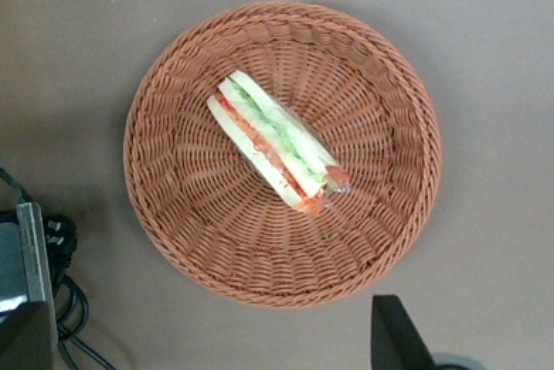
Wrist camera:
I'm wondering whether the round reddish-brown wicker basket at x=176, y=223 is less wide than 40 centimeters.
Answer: Yes.
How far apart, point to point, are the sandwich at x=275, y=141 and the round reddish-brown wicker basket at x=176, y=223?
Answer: 15.5 centimeters.
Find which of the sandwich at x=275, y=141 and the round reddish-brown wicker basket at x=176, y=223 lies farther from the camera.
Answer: The round reddish-brown wicker basket.
